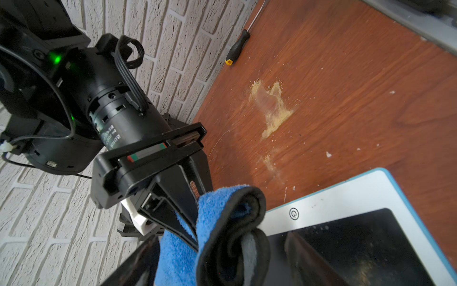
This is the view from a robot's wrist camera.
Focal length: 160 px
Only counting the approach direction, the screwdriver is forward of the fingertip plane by 39.3 cm.
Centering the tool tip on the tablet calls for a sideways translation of 11.7 cm right.
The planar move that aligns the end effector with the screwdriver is 2.7 cm right and 11.0 cm up.
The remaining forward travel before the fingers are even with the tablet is 3.6 cm.
